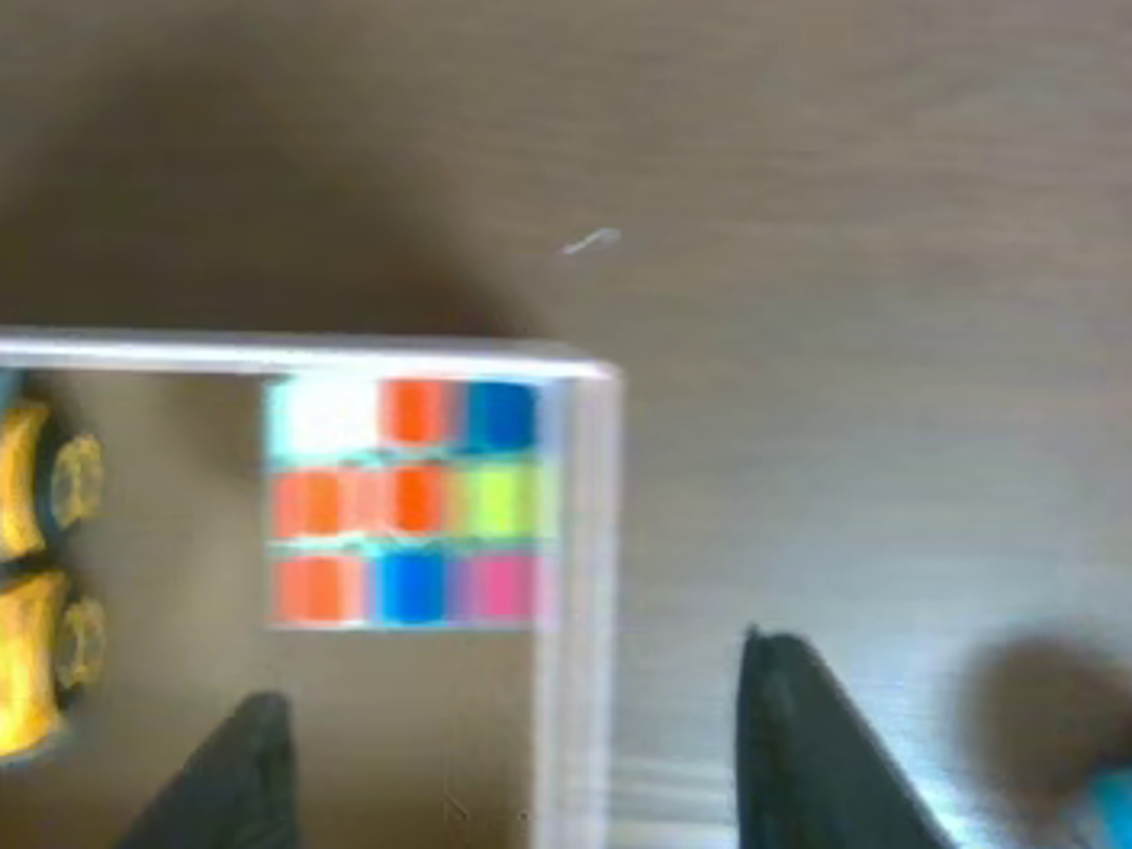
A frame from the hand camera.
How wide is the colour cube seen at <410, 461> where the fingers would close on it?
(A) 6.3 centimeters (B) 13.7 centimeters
A
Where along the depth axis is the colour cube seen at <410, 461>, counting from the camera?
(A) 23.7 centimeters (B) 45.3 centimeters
A
